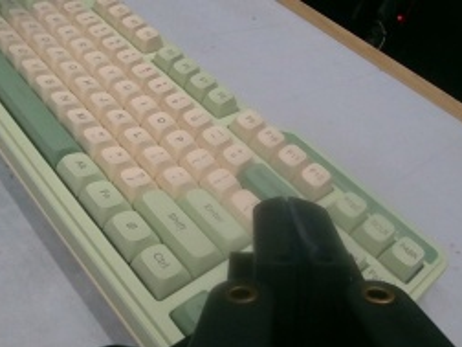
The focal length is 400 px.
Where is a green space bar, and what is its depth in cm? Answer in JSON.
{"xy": [54, 142], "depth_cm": 20.7}
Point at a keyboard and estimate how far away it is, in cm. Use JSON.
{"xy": [145, 158], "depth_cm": 21.4}
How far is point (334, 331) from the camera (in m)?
0.080
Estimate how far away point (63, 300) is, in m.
0.181
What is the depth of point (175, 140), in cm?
22.7
